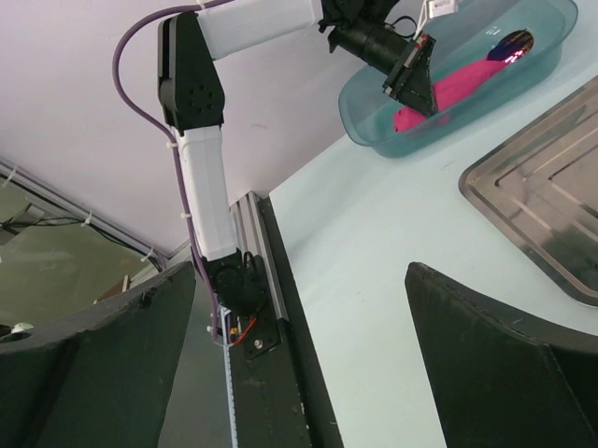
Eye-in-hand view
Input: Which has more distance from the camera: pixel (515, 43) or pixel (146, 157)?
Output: pixel (146, 157)
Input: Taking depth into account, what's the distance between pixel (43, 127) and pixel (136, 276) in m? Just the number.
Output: 0.454
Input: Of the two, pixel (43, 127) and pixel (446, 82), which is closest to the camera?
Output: pixel (446, 82)
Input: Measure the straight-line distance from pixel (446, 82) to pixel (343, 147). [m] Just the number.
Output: 0.247
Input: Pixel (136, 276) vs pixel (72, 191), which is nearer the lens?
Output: pixel (72, 191)
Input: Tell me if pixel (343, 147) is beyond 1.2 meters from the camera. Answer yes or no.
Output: no
